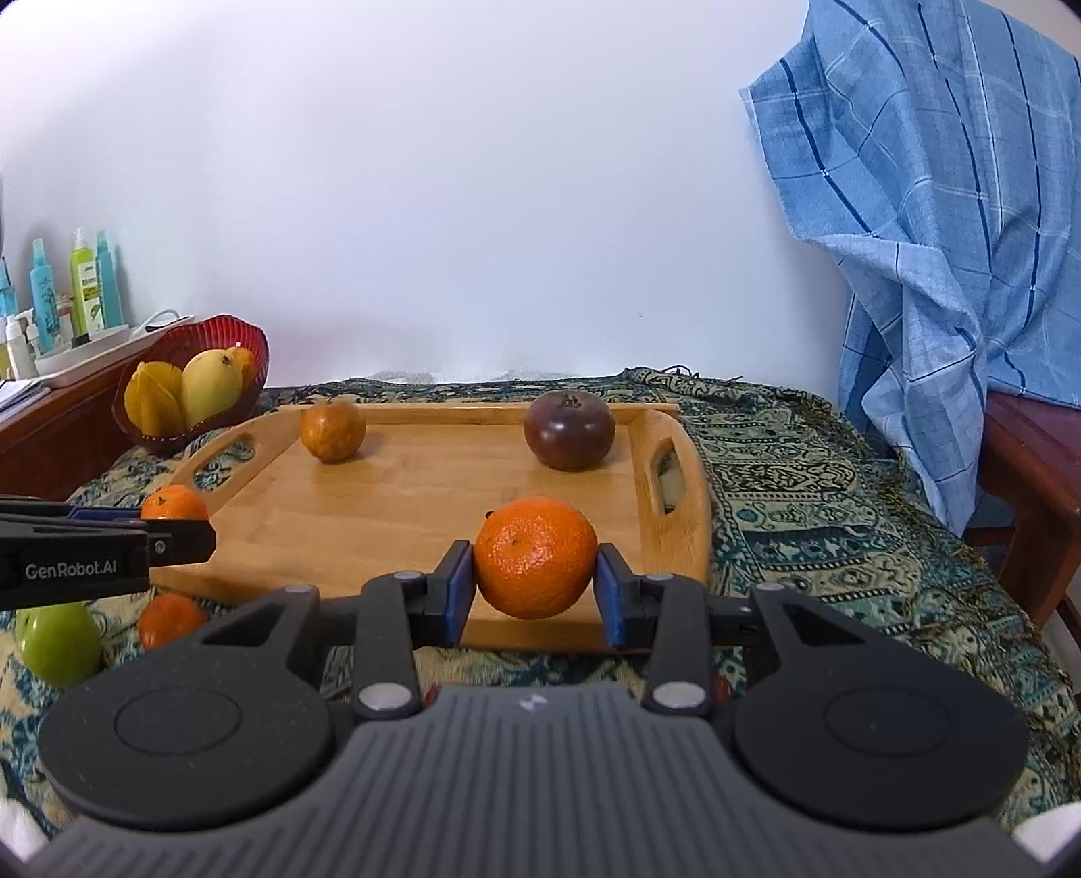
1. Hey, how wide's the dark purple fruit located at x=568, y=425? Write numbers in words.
Six centimetres.
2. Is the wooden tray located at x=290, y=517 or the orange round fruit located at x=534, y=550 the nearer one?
The orange round fruit.
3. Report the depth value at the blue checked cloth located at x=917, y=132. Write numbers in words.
Thirty-five centimetres.
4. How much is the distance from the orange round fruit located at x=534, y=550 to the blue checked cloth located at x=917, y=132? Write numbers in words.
Fifty-eight centimetres.
